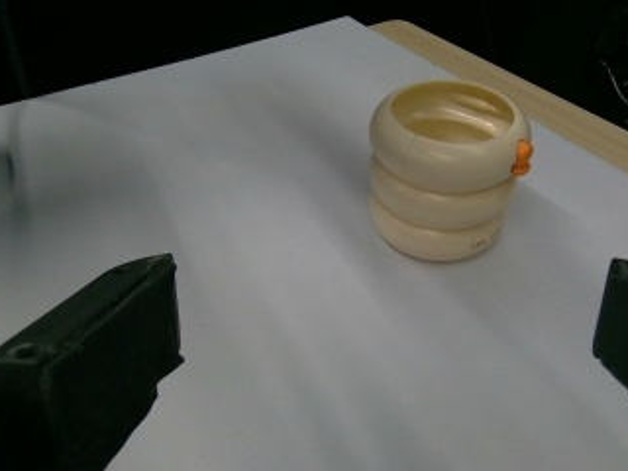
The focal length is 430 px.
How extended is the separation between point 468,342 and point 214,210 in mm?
228

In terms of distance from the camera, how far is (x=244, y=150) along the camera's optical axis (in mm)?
429

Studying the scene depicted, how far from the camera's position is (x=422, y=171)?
0.251 meters

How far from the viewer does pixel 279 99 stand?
1.618 feet

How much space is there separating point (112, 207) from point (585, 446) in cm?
38.5

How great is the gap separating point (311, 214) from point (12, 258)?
23.8cm

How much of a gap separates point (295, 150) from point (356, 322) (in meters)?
0.204

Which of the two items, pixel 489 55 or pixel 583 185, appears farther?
pixel 489 55

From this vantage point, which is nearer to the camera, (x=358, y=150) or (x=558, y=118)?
(x=358, y=150)

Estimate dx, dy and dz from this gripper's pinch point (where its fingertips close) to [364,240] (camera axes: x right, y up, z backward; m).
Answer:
(0.023, 0.003, -0.218)

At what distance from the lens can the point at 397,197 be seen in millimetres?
277

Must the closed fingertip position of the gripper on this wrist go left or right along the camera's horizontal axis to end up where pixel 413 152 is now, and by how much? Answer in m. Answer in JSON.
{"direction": "right", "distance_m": 0.042}

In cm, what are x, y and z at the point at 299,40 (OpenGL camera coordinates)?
(-2.0, 27.8, -60.8)

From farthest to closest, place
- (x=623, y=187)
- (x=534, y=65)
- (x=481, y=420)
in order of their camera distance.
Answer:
1. (x=534, y=65)
2. (x=623, y=187)
3. (x=481, y=420)

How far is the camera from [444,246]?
11.36 inches

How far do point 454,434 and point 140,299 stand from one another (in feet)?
0.680

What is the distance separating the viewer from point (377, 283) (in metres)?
0.299

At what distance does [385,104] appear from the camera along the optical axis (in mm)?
277

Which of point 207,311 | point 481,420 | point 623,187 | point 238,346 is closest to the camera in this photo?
point 481,420

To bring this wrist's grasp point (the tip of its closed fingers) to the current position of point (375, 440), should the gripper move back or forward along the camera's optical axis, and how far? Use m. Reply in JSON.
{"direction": "forward", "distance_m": 0.116}

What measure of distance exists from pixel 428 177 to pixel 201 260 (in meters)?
0.182

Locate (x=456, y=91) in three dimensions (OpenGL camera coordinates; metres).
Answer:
(0.102, 0.103, -0.298)

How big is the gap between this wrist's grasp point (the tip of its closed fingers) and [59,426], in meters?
0.075

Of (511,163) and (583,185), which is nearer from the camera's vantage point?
(511,163)

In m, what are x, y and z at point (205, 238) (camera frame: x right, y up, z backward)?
(-0.086, -0.002, -0.347)

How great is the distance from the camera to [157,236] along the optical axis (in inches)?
13.95

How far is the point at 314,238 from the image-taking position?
13.20 inches
